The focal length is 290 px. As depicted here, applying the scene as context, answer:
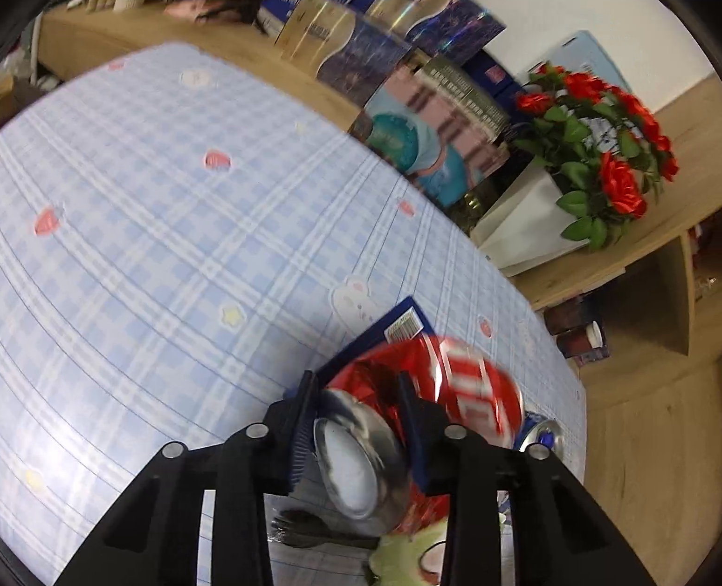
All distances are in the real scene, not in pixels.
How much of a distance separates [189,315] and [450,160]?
0.36 meters

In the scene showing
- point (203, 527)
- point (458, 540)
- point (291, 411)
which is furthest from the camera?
point (203, 527)

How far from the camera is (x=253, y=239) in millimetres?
207

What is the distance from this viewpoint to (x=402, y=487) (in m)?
0.09

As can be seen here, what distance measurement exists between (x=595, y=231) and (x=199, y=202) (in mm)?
439

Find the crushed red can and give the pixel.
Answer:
(431, 395)

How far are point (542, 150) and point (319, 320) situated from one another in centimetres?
39.6

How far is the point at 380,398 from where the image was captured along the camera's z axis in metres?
0.12

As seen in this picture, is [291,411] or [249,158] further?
[249,158]

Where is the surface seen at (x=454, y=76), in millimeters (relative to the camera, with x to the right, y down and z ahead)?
(169, -390, 385)

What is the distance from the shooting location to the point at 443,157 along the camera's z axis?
1.154 feet

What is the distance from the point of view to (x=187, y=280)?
16.5 centimetres

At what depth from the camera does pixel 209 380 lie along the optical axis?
0.15m

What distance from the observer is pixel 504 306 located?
0.40 metres

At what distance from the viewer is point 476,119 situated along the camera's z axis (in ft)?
1.30

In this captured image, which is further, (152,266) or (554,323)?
(554,323)

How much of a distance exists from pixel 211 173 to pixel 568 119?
40.6 centimetres

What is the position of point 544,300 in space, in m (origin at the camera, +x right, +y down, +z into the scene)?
(0.333, 0.011, 0.445)
